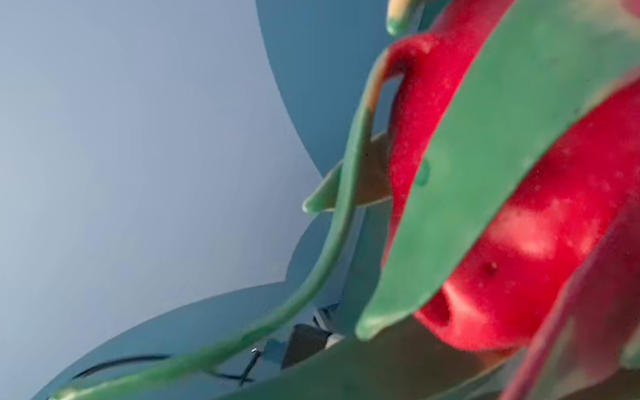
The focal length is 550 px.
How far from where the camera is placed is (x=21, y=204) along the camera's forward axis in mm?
603

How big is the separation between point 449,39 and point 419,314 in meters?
0.048

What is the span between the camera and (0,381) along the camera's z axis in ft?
2.226

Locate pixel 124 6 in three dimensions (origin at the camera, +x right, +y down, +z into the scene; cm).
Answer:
(-18.0, -17.3, 55.6)

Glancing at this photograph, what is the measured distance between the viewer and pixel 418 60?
0.105 metres

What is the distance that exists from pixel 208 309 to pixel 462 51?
673 millimetres

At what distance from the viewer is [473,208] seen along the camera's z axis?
8.4cm

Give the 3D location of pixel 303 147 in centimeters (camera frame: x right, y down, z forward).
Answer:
(-1.4, -6.0, 67.2)

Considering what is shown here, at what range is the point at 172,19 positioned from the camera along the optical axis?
57.4cm

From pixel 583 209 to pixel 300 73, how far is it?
57.5 centimetres

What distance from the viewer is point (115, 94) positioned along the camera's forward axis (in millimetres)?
587

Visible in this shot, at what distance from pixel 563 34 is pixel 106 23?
0.550 meters

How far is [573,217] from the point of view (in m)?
0.078

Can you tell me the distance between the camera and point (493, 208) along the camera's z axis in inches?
3.23

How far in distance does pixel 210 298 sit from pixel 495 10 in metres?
0.668

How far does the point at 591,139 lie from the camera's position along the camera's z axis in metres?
0.075

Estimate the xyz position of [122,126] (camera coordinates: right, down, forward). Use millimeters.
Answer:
(-197, -71, 602)
